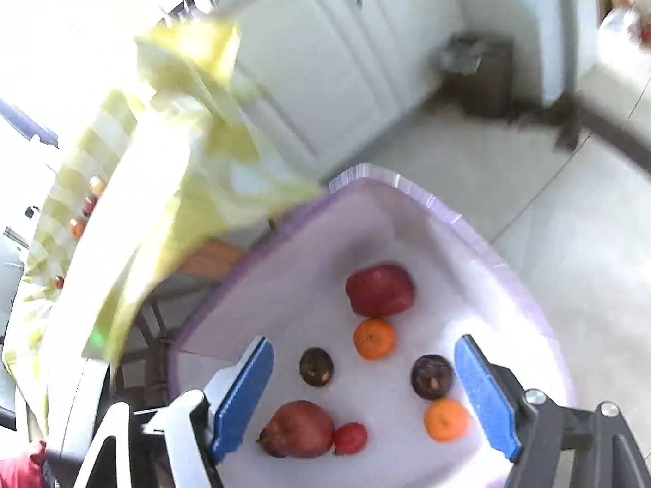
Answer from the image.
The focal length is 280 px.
Question: The dark round fruit at (316, 366) is the goal: which vertical direction on screen gets the red apple there?
Answer: down

Question: Is the width of the orange at (375, 338) over 2 cm?
Answer: yes

Question: Take the small red fruit at (350, 437) as the reference point: in the frame, is the orange at (375, 338) up or down from it?
Answer: up

